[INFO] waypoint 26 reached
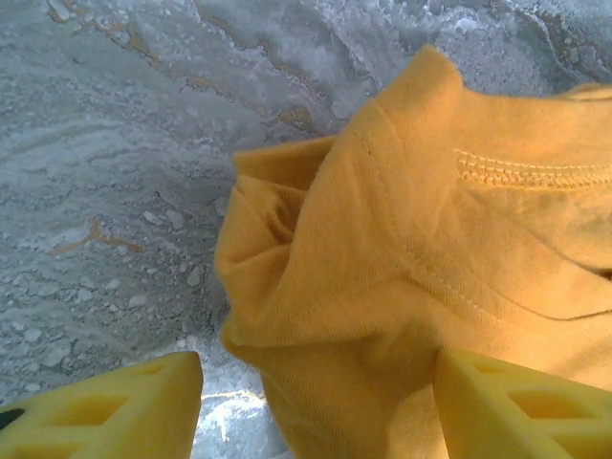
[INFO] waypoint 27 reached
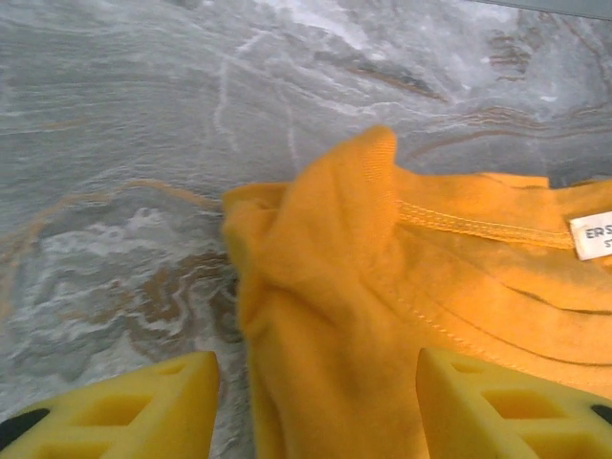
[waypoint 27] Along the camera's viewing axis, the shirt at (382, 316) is 103 mm out.
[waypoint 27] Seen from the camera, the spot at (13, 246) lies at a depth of 107 mm.
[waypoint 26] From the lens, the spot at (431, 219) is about 86 mm away.
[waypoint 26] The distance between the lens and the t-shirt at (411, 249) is 84 mm.
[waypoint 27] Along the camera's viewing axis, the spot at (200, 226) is 127 mm out.
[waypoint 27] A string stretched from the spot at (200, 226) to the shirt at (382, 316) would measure 67 mm.
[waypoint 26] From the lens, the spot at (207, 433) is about 111 mm away.
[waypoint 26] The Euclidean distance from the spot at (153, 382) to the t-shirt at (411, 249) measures 61 mm.
